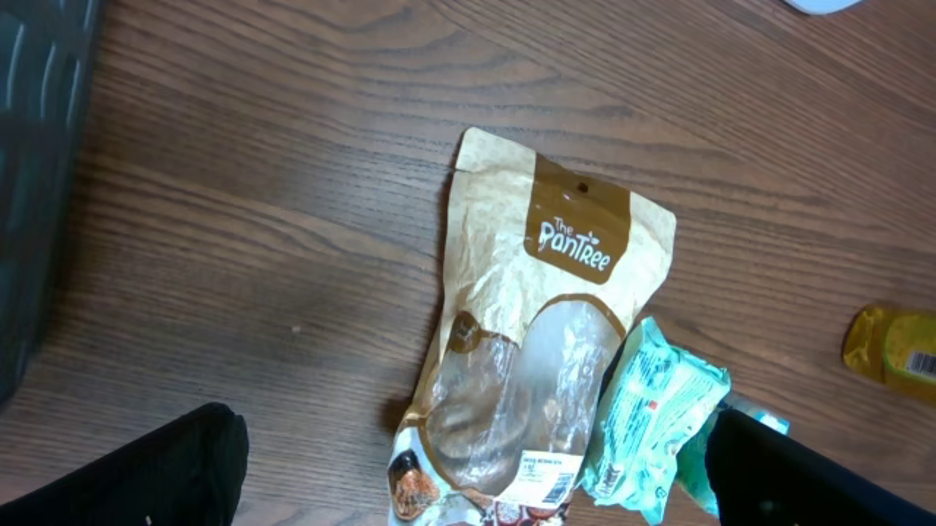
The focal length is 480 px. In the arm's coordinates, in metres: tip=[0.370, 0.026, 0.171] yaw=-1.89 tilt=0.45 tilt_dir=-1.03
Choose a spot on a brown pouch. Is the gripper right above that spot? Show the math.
Brown pouch: at (557, 240)
Where the gripper would land: (371, 286)
Gap right in the image ≈ 0.097 m
Gap up in the image ≈ 0.027 m
Image right, in the arm's axes = (cos(yaw), sin(yaw)) = (cos(-1.89), sin(-1.89)) = (-0.314, -0.949)
Image up, in the arm's axes = (-sin(yaw), cos(yaw)) = (0.949, -0.314)
Move = gap right × image right + gap up × image up = 0.097 × (-0.314, -0.949) + 0.027 × (0.949, -0.314) = (-0.005, -0.101) m
New position = tip + move = (0.370, 0.026) + (-0.005, -0.101) = (0.365, -0.075) m
Distance to move = √((-0.005)² + (-0.101)²) = 0.101 m
Lined up (within 0.02 m)? 0.101 ≥ 0.02, so no
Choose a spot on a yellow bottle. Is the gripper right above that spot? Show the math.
Yellow bottle: at (888, 352)
Where the gripper would land: (371, 286)
Gap right in the image ≈ 0.378 m
Gap up in the image ≈ -0.060 m
Image right, in the arm's axes = (cos(yaw), sin(yaw)) = (cos(-1.89), sin(-1.89)) = (-0.314, -0.949)
Image up, in the arm's axes = (-sin(yaw), cos(yaw)) = (0.949, -0.314)
Move = gap right × image right + gap up × image up = 0.378 × (-0.314, -0.949) + (-0.060) × (0.949, -0.314) = (-0.176, -0.340) m
New position = tip + move = (0.370, 0.026) + (-0.176, -0.340) = (0.194, -0.314) m
Distance to move = √((-0.176)² + (-0.340)²) = 0.383 m
Lined up (within 0.02 m)? 0.383 ≥ 0.02, so no
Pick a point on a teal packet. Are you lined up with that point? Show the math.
Teal packet: at (664, 393)
Where the gripper would land: (371, 286)
Gap right in the image ≈ 0.176 m
Gap up in the image ≈ -0.070 m
Image right, in the arm's axes = (cos(yaw), sin(yaw)) = (cos(-1.89), sin(-1.89)) = (-0.314, -0.949)
Image up, in the arm's axes = (-sin(yaw), cos(yaw)) = (0.949, -0.314)
Move = gap right × image right + gap up × image up = 0.176 × (-0.314, -0.949) + (-0.070) × (0.949, -0.314) = (-0.122, -0.145) m
New position = tip + move = (0.370, 0.026) + (-0.122, -0.145) = (0.248, -0.119) m
Distance to move = √((-0.122)² + (-0.145)²) = 0.189 m
Lined up (within 0.02 m)? 0.189 ≥ 0.02, so no
